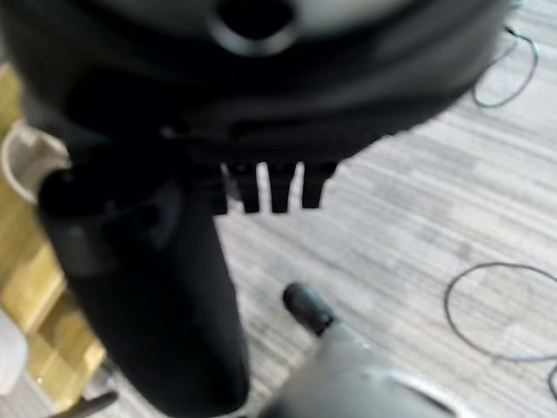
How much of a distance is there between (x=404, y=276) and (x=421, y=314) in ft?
0.255

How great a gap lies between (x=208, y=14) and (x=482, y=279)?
646mm

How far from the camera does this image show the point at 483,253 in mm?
526

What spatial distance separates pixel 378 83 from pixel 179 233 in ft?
0.198

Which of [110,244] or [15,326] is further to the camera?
[15,326]

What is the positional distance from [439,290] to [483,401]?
196 mm

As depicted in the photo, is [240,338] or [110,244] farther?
[240,338]

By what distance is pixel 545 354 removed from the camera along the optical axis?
462mm

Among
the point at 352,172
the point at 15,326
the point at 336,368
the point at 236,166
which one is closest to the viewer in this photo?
the point at 236,166

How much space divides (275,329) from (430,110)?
0.563 m

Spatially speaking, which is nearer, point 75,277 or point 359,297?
point 75,277

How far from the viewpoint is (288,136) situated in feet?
0.205

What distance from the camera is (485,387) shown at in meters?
0.464

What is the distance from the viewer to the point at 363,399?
0.535 feet

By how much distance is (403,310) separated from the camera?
0.526 m

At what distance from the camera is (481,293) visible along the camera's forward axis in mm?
510

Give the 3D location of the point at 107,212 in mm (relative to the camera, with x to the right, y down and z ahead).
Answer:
(-38, -1, 59)

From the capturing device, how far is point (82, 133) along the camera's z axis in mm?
62

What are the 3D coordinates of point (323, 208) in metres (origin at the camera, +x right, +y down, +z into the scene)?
(0.103, -0.019, 0.604)

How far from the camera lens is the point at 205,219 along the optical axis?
0.081 metres

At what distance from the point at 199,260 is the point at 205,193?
0.021 m

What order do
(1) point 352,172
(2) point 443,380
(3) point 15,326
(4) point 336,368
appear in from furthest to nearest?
1. (1) point 352,172
2. (2) point 443,380
3. (3) point 15,326
4. (4) point 336,368

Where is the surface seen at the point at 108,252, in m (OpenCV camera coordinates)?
(-0.040, 0.008, 0.062)
